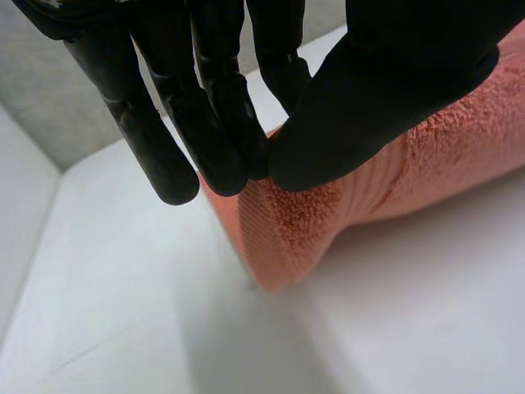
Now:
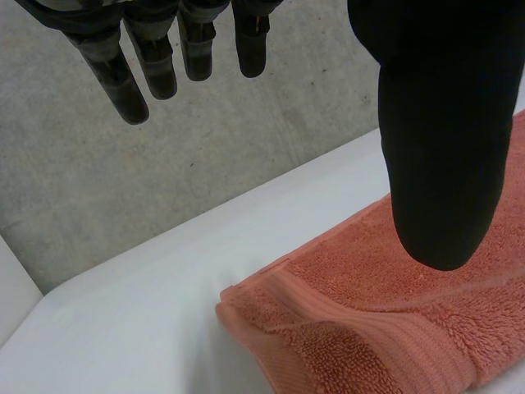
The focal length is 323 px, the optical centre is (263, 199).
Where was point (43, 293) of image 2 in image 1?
[61, 171]
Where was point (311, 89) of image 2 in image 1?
out of view
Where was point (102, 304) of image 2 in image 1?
[126, 177]
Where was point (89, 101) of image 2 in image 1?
out of view
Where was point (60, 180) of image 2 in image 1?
[58, 66]
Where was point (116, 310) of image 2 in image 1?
[140, 181]
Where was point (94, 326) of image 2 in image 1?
[126, 192]
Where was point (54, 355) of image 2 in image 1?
[101, 212]
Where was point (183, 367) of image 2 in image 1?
[210, 211]
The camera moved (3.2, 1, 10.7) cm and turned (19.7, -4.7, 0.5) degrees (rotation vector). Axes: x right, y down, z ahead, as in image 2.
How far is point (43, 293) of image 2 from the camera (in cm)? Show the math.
Same point in image 1: (61, 171)
Lens distortion: small
Corrected for the turn = (61, 171) rotated by (-19.7, 4.7, -0.5) degrees = (91, 284)
Shift in x = 91 - 43 = 48 px
Pixels from centre = 91 - 263 = -172 px
Depth = (focal length × move right - pixels from centre × move ahead) / shift = (323 × 3.2 - (-172) × 10.7) / 48 = (1033.6 - (-1840.4)) / 48 = 2874 / 48 = 59.9 cm
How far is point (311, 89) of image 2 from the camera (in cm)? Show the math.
Same point in image 1: out of view, so can't triangulate
Estimated depth ≈ 69.7 cm
